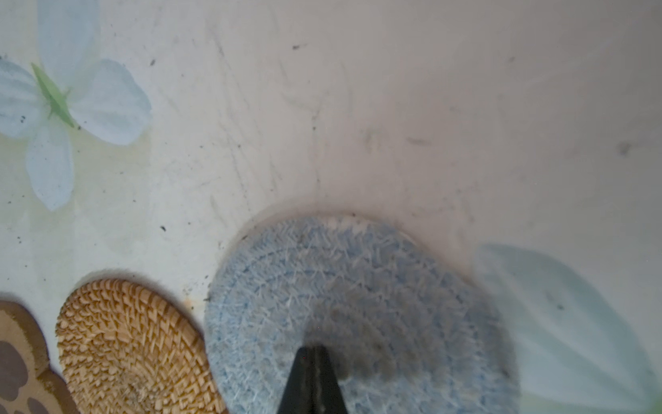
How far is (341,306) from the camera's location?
92 millimetres

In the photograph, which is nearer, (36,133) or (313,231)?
(313,231)

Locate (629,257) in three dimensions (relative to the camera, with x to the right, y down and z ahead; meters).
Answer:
(0.075, 0.012, 0.075)

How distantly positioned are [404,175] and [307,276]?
4.5 cm

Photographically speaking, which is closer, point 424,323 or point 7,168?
point 424,323

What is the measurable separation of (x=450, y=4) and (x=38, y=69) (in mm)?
162

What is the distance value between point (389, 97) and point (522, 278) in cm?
6.1

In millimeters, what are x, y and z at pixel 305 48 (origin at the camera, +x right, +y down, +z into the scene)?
(-8, -45, 82)

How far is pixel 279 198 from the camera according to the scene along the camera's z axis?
94mm

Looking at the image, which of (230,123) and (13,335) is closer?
(230,123)

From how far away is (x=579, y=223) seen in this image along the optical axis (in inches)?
2.97

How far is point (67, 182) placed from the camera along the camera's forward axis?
0.383 ft

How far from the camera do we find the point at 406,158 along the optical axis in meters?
0.082

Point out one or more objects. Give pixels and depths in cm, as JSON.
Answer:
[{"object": "grey-blue woven round", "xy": [349, 307], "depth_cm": 9.2}]

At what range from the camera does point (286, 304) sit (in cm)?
9.8

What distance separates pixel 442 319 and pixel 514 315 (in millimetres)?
20

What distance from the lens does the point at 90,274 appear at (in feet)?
0.410

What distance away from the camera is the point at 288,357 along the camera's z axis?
0.100m
